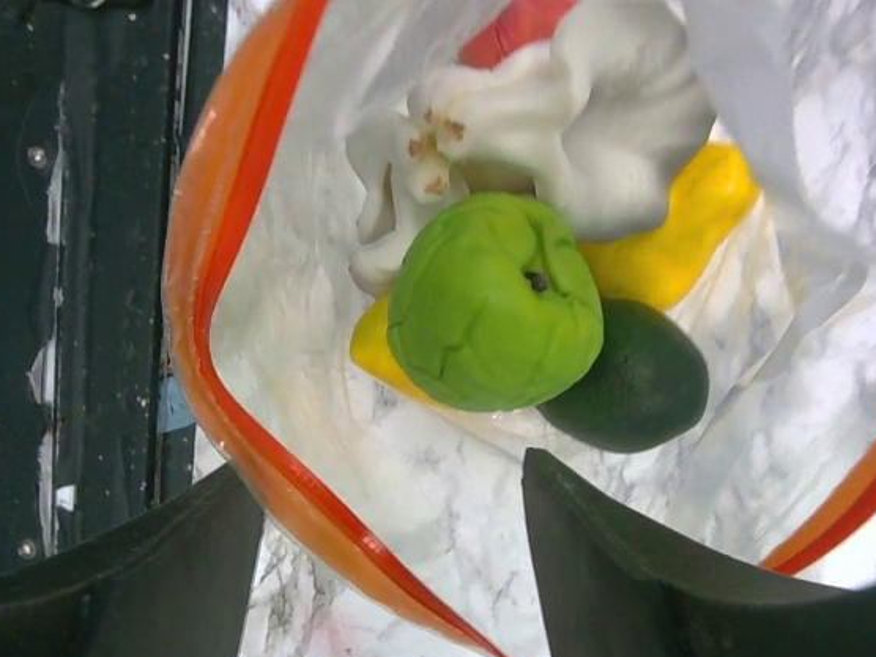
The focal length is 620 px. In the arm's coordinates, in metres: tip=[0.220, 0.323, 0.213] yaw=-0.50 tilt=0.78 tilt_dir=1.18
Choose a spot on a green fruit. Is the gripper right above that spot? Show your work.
Green fruit: at (495, 311)
Spot straight below the gripper: (443, 380)
Offset right in the image: about 0.025 m
Offset up in the image: about 0.035 m
Image right, in the arm's axes = (cos(yaw), sin(yaw)) = (cos(-0.50), sin(-0.50)) = (0.878, -0.479)
Image up, in the arm's axes = (-sin(yaw), cos(yaw)) = (0.479, 0.878)
Move = offset right * image right + offset up * image up = 0.025 * (0.878, -0.479) + 0.035 * (0.479, 0.878) = (0.039, 0.019) m
Target = tip + move = (0.220, 0.323) + (0.039, 0.019) = (0.259, 0.342) m
Length of the move = sqrt(0.039^2 + 0.019^2) = 0.043 m
Lined up (within 0.02 m)? 0.043 >= 0.02, so no
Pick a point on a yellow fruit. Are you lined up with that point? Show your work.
Yellow fruit: at (653, 268)
Spot straight below the gripper: (443, 380)
Offset right in the image: about 0.083 m
Offset up in the image: about 0.051 m
Image right, in the arm's axes = (cos(yaw), sin(yaw)) = (cos(-0.50), sin(-0.50)) = (0.878, -0.479)
Image up, in the arm's axes = (-sin(yaw), cos(yaw)) = (0.479, 0.878)
Move = offset right * image right + offset up * image up = 0.083 * (0.878, -0.479) + 0.051 * (0.479, 0.878) = (0.097, 0.005) m
Target = tip + move = (0.220, 0.323) + (0.097, 0.005) = (0.317, 0.328) m
Length of the move = sqrt(0.097^2 + 0.005^2) = 0.097 m
Lined up (within 0.02 m)? 0.097 >= 0.02, so no
